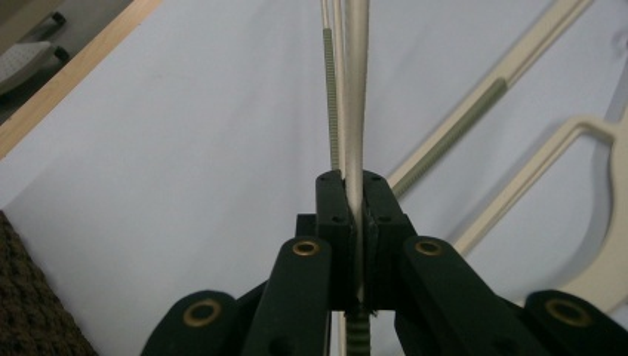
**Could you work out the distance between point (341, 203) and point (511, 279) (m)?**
0.137 m

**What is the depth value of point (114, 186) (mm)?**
272 mm

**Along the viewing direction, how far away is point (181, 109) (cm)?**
29.5 cm

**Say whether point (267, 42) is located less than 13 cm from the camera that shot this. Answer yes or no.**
no

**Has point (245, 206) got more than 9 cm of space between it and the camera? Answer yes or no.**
yes

